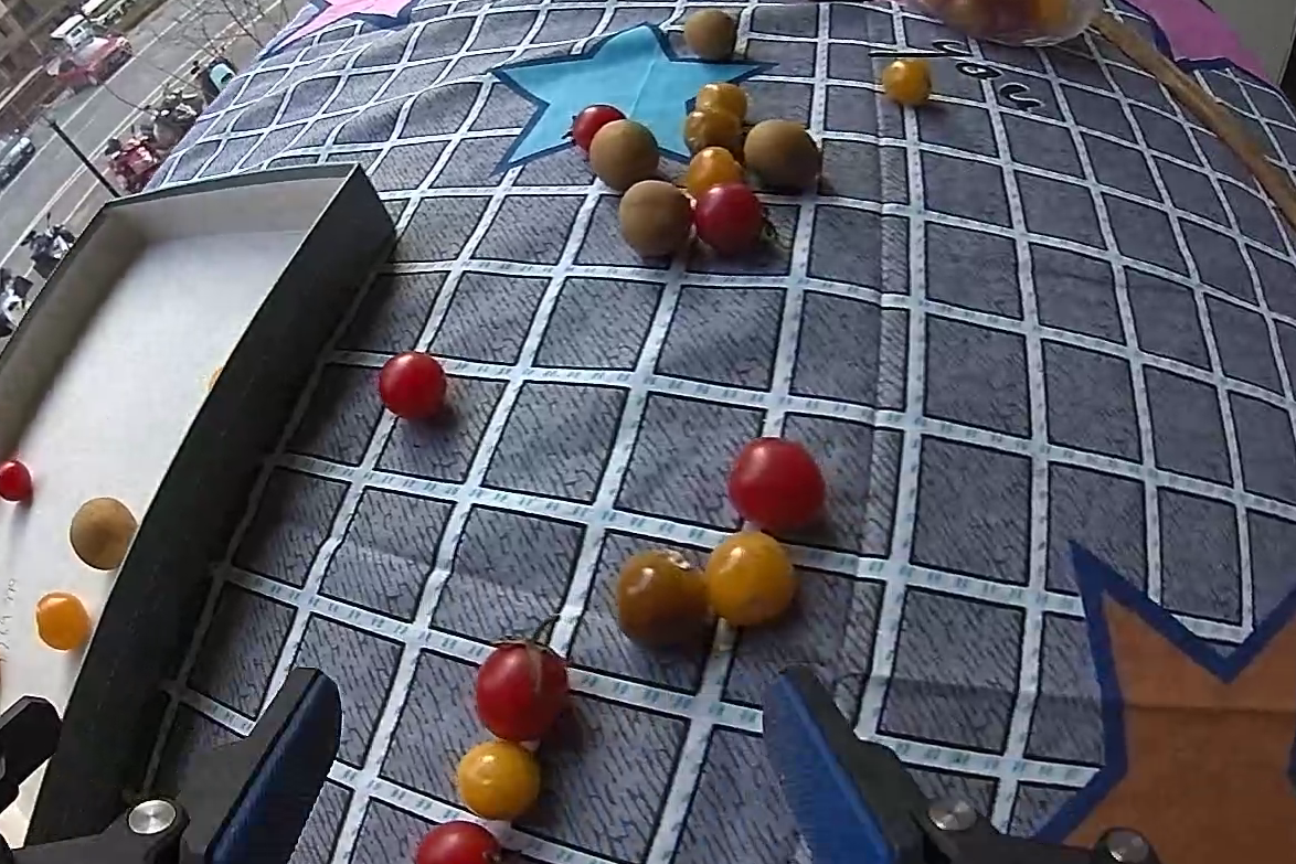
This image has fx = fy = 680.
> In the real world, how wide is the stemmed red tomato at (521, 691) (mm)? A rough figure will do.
approximately 21 mm
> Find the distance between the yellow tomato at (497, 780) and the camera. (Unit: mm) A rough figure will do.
approximately 145 mm
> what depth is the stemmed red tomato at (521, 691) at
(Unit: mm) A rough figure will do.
approximately 149 mm
